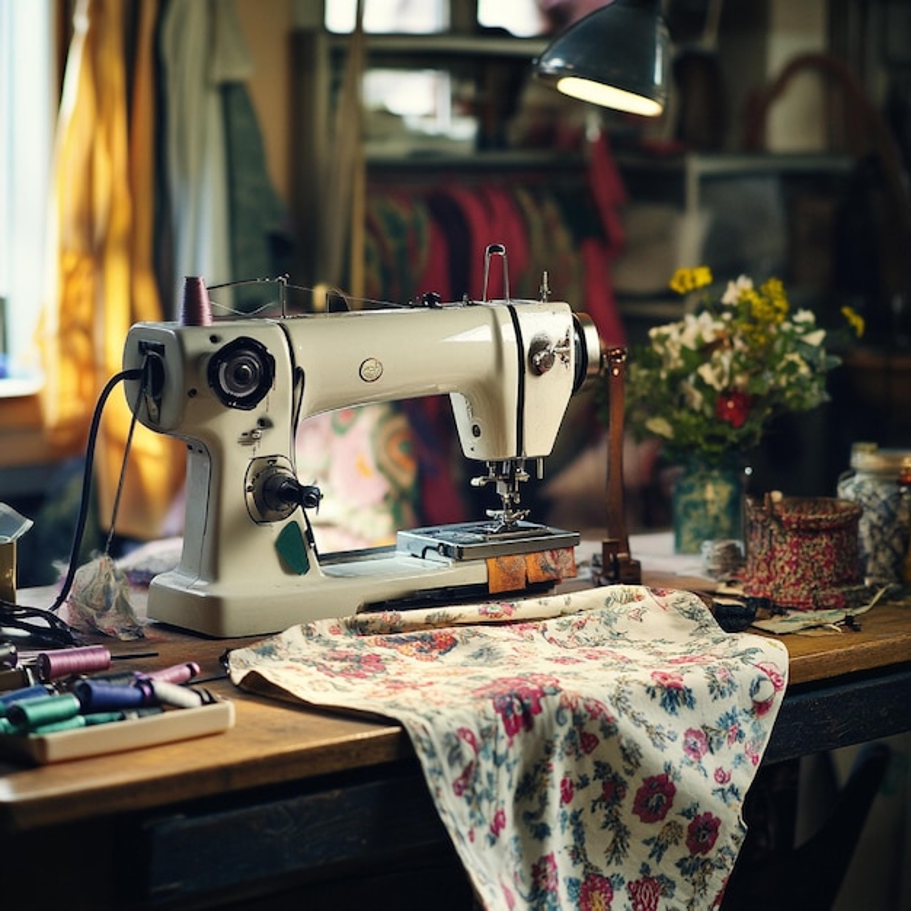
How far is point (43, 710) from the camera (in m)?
1.678
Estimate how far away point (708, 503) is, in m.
2.787
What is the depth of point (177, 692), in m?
1.777
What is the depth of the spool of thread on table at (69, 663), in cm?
193.8
